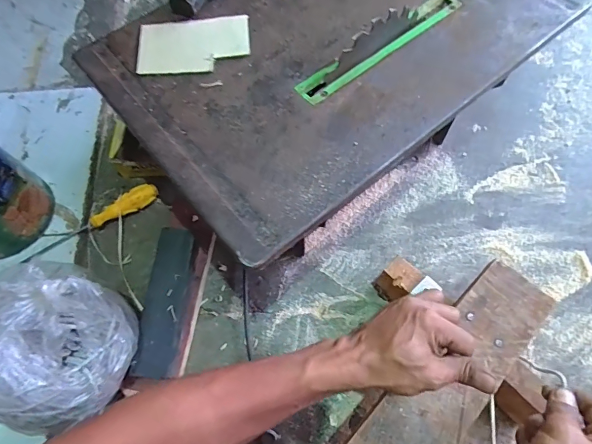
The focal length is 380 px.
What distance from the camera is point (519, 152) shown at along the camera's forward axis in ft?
2.10

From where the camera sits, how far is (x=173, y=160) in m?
0.36

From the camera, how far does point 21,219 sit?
1.792 feet

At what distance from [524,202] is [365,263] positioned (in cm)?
27.5

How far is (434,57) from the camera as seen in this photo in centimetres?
41.4

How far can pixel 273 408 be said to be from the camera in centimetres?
31.9

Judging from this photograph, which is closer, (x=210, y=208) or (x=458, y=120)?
(x=210, y=208)

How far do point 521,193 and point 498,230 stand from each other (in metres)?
0.08

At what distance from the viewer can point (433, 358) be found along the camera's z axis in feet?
1.10

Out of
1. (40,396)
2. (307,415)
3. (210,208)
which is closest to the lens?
(210,208)

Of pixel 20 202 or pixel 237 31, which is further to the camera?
pixel 20 202

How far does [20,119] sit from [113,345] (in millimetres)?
493

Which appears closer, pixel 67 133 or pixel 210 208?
pixel 210 208

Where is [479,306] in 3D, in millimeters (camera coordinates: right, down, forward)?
(207, 95, 431)

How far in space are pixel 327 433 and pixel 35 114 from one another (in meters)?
0.71

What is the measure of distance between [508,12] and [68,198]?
0.67 m

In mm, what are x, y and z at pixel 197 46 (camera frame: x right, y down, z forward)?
(-109, -194, 423)

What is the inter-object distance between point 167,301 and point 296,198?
26.2cm

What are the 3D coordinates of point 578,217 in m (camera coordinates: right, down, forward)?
(0.435, -0.007, 0.592)

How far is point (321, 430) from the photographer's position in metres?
0.48

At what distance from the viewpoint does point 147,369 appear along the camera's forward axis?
1.545 feet

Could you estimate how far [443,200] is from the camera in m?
0.61

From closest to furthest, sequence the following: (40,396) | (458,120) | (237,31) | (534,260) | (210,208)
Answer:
(210,208), (40,396), (237,31), (534,260), (458,120)
